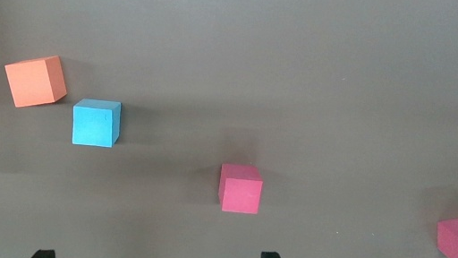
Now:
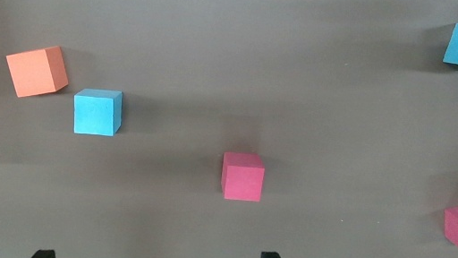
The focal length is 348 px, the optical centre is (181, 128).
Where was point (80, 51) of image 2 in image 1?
[80, 61]
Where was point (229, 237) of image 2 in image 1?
[225, 249]
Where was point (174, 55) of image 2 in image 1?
[174, 67]
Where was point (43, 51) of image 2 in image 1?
[42, 61]
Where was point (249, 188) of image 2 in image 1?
[246, 200]
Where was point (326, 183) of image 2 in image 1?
[322, 195]
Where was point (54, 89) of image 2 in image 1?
[52, 99]
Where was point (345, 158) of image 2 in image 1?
[342, 171]
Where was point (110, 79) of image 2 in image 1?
[109, 89]
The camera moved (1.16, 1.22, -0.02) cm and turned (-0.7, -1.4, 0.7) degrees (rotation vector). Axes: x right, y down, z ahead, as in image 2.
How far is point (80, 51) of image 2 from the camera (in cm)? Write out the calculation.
Same point in image 1: (80, 61)
Lens distortion: small
With the camera's turn undone = (80, 61) rotated by (0.7, 1.4, -0.7) degrees = (88, 58)
Parallax in x = 88 − 80 = 8 px, too small to triangulate
Estimated depth ≈ 55.4 cm
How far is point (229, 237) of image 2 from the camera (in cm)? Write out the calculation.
Same point in image 1: (225, 249)
Lens distortion: small
With the camera's turn undone = (225, 249) rotated by (0.7, 1.4, -0.7) degrees = (235, 244)
Parallax in y = 244 − 237 = 7 px, too small to triangulate
Estimated depth ≈ 65.7 cm
